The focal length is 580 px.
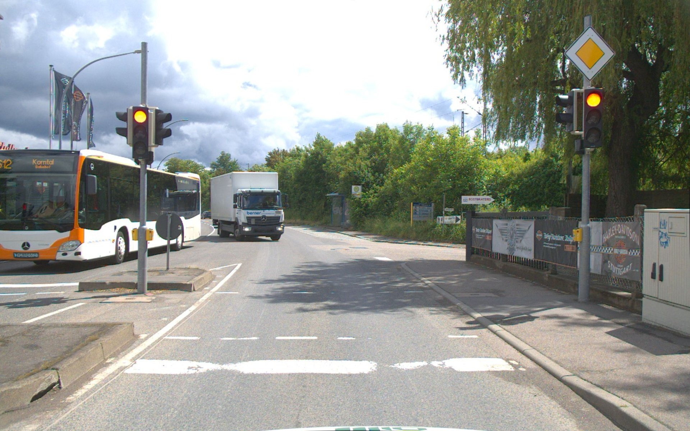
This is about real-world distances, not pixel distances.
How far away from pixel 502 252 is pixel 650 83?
8.69 metres

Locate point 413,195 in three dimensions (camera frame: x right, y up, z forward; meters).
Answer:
(4.14, 1.01, 38.27)

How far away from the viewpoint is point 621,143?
19.7m

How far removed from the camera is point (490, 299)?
9625 mm

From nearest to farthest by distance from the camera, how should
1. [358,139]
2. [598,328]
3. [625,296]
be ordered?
[598,328]
[625,296]
[358,139]

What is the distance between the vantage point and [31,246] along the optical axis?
14.0 meters

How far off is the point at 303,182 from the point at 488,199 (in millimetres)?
32418

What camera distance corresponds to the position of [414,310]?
8.89 meters

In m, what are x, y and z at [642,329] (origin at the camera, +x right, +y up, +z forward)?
(3.45, -1.33, 6.87)

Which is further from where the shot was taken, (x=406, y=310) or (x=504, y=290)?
(x=504, y=290)

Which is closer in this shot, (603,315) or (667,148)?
(603,315)

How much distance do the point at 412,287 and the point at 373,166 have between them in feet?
119

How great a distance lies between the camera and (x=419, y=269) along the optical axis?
48.1 ft

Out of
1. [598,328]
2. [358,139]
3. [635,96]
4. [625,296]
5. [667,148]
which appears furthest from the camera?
[358,139]

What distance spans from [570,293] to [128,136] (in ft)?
26.4

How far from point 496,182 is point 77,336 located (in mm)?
34744

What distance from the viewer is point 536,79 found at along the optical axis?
17380 mm

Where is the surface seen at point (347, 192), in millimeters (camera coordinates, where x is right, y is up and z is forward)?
(-263, 1510, 46634)

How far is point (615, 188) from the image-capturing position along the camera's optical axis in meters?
20.2

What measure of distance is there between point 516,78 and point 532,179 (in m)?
20.2

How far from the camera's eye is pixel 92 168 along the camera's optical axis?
14723mm

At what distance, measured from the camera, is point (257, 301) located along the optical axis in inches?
387
